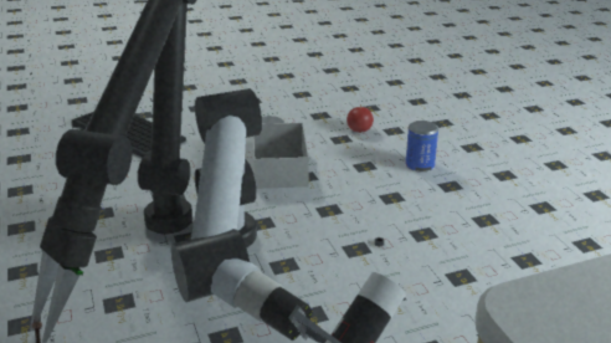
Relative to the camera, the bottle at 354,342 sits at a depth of 0.99 meters.
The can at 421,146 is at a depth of 1.69 meters.
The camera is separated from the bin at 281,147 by 1.82 meters.
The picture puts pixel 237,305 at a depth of 1.07 meters.
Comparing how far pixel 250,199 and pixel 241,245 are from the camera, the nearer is pixel 241,245.
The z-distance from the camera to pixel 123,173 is 1.11 meters.
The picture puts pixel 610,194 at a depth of 1.64 meters.
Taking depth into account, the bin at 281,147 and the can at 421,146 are 0.36 meters apart.
